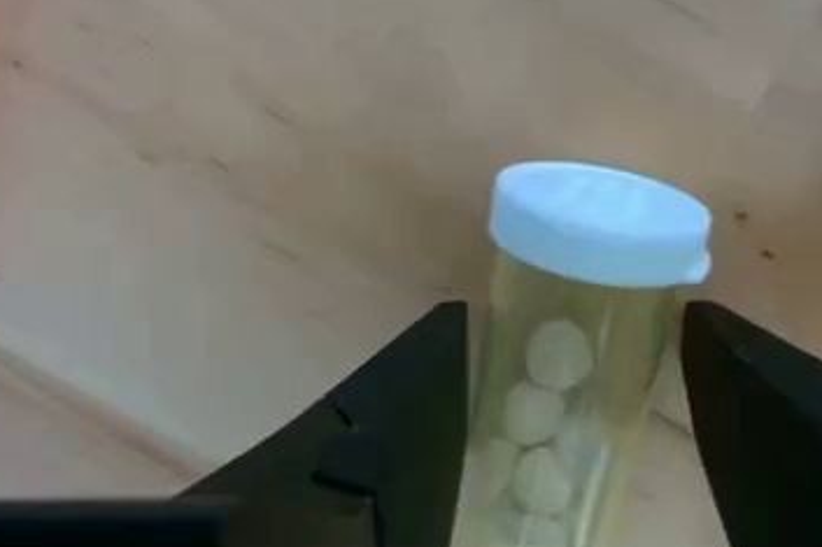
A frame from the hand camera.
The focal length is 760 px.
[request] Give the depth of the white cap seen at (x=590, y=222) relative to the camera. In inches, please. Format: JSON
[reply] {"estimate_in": 4}
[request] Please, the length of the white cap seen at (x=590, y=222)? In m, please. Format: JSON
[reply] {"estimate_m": 0.03}
